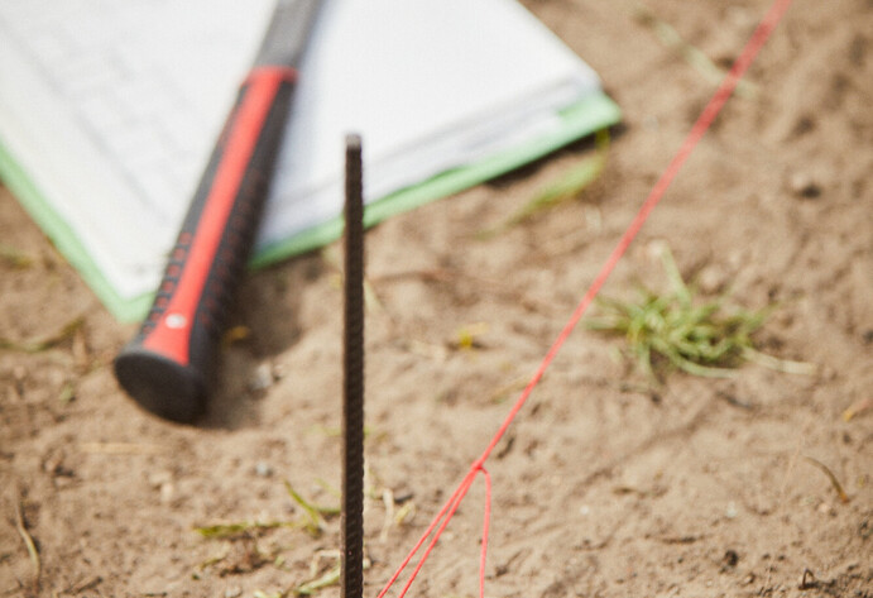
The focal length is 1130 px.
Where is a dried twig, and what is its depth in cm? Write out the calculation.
Location: (28, 543)
Edges: (15, 503), (38, 582)
Size in the image = sqrt((38 - 15)^2 + (582 - 503)^2) = 82 px
True size: about 2.9 cm
Depth = focal length * true size / size in the image = 1130 * 2.9 / 82 = 40.0 cm
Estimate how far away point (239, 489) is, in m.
0.414
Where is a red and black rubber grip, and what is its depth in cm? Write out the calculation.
Location: (209, 257)
Edges: (153, 411), (277, 67)
Size in the image = sqrt((277 - 153)^2 + (411 - 67)^2) = 366 px
True size: about 14.2 cm
Depth = focal length * true size / size in the image = 1130 * 14.2 / 366 = 43.8 cm
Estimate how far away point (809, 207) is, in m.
0.495
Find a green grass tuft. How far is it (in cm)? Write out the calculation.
Location: (689, 331)
Edges: (600, 309), (812, 367)
Size in the image = sqrt((812 - 600)^2 + (367 - 309)^2) = 220 px
True size: about 8.9 cm
Depth = focal length * true size / size in the image = 1130 * 8.9 / 220 = 45.7 cm
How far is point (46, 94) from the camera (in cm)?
51.0
